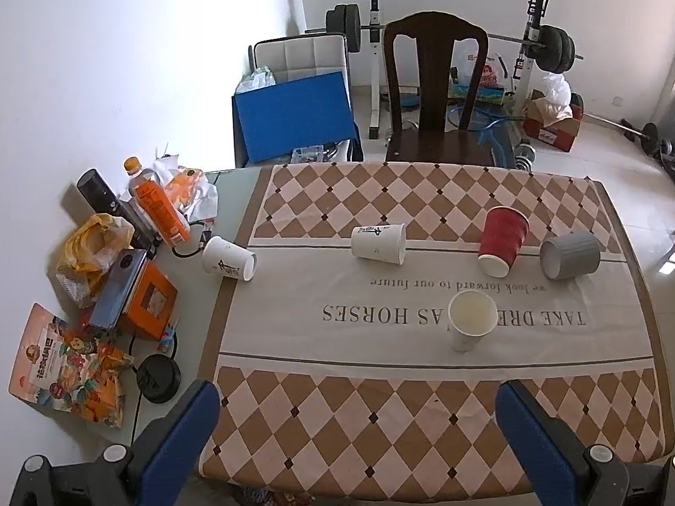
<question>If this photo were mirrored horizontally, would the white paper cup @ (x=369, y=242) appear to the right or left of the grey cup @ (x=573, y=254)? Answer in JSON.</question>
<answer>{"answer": "right"}</answer>
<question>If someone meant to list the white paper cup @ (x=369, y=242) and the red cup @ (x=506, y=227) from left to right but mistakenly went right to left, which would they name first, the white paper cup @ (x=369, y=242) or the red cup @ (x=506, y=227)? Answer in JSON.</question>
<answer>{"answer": "the red cup"}</answer>
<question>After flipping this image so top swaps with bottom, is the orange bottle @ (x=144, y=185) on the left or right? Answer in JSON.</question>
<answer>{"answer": "left"}</answer>
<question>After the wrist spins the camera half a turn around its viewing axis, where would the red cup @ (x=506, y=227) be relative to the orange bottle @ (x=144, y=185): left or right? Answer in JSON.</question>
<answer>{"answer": "left"}</answer>
